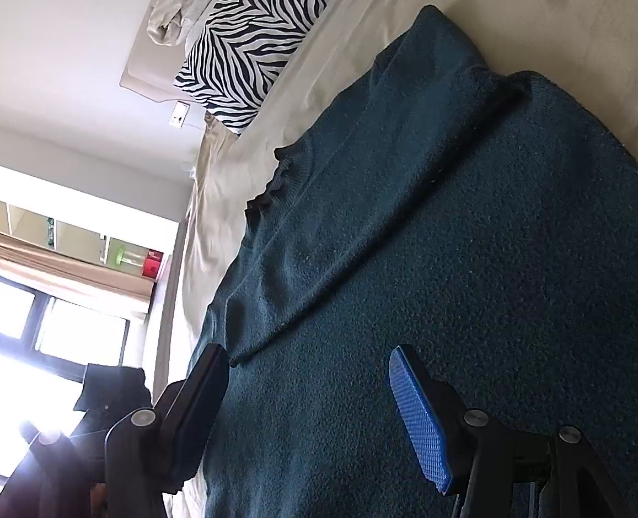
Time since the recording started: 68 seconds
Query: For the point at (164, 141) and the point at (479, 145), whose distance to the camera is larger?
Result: The point at (164, 141)
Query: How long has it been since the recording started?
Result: 68 seconds
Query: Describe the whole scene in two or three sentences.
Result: A dark teal, fleecy piece of fabric or clothing is spread out on a bed with a beige sheet, and a zebra-striped pillow lies near the head of the bed. The view is tilted, with a bright window, a curtain and some shelves on the left. Two black gripper fingers reach in from the bottom of the photo.
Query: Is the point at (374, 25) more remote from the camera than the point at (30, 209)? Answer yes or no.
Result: No
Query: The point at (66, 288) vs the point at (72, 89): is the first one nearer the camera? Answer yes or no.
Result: No
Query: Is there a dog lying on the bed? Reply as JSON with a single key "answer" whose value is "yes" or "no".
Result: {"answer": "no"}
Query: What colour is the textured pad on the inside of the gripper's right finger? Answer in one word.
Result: Blue
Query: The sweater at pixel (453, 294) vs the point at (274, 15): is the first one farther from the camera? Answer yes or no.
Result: No
